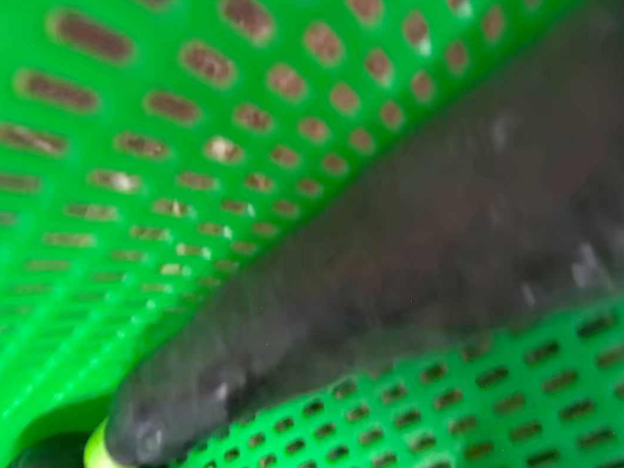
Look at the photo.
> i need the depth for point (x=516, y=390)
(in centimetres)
Maybe 8.7 centimetres.
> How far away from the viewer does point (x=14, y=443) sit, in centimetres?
Depth: 12.2 centimetres.
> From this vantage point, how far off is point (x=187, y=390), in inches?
3.6 inches.
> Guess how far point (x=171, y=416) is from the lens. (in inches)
Somewhere near 3.7 inches.
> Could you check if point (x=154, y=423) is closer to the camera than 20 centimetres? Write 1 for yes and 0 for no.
1
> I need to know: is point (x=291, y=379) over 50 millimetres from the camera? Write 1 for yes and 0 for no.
1
